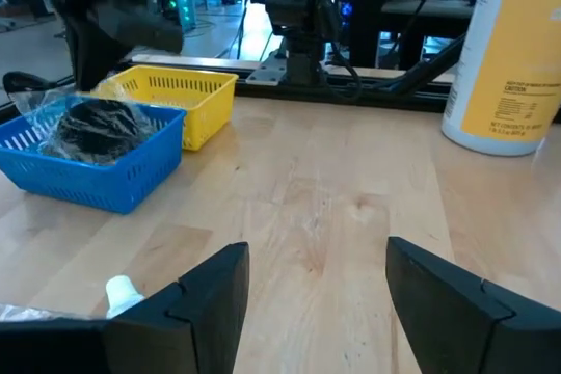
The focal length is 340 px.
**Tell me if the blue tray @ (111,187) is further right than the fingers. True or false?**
false

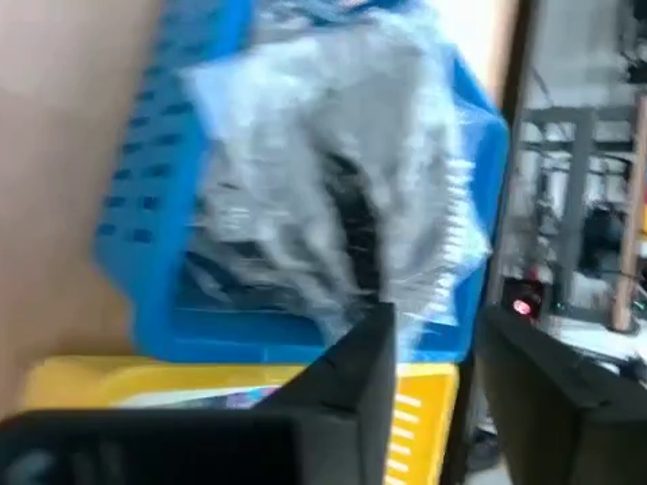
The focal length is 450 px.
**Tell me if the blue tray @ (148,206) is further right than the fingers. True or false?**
false

